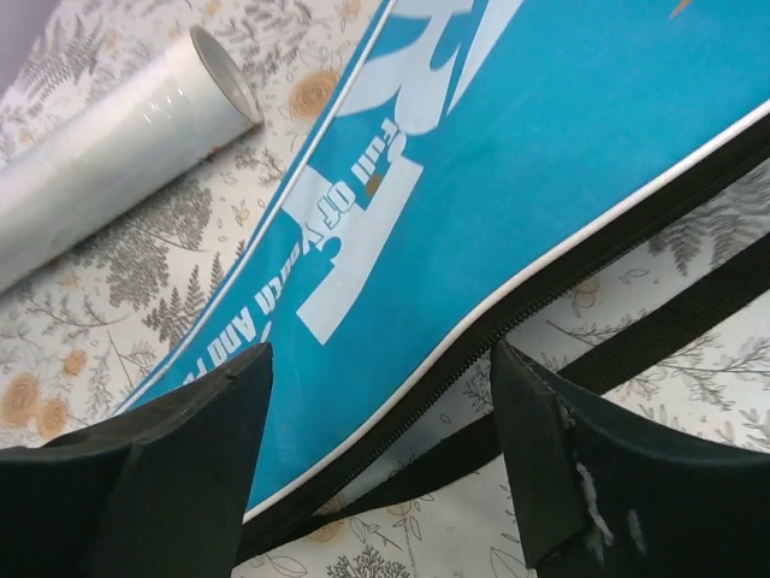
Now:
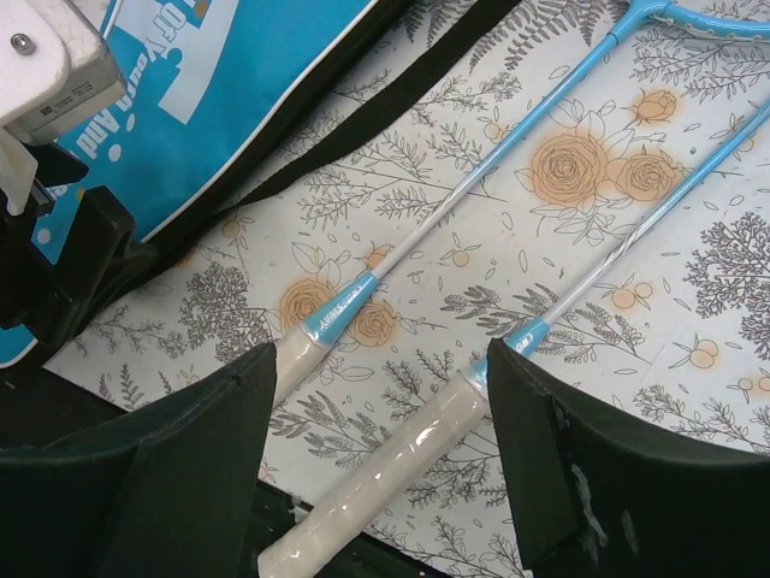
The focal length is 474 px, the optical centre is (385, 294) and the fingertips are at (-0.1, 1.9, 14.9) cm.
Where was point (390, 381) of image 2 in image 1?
out of view
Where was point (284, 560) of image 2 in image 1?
out of view
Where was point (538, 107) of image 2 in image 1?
out of view
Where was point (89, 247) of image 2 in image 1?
out of view
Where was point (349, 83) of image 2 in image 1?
[583, 321]
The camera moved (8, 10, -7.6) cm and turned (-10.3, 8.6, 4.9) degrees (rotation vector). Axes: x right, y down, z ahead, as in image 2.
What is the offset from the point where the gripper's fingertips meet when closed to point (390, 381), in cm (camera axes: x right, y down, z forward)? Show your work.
Same point in image 1: out of view, so can't triangulate
Depth by eye: about 27.6 cm
Right of the camera = (x - centre x) * depth / focal length = (390 - 385) * 27.6 / 474 = 0.3 cm
Down from the camera = (y - centre y) * depth / focal length = (381 - 294) * 27.6 / 474 = 5.1 cm
Offset = (right, down, depth) - fingertips = (0.3, 5.1, 27.6) - (-0.1, 1.9, 14.9) = (0.4, 3.2, 12.7) cm
If I closed now, would that point be between the fingertips? no
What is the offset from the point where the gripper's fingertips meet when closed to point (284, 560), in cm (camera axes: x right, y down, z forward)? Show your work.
Same point in image 1: out of view, so can't triangulate
Depth by eye: about 25.6 cm
Right of the camera = (x - centre x) * depth / focal length = (284 - 385) * 25.6 / 474 = -5.5 cm
Down from the camera = (y - centre y) * depth / focal length = (560 - 294) * 25.6 / 474 = 14.4 cm
Offset = (right, down, depth) - fingertips = (-5.5, 14.4, 25.6) - (-0.1, 1.9, 14.9) = (-5.4, 12.5, 10.7) cm
If I closed now, would that point be between the fingertips? no
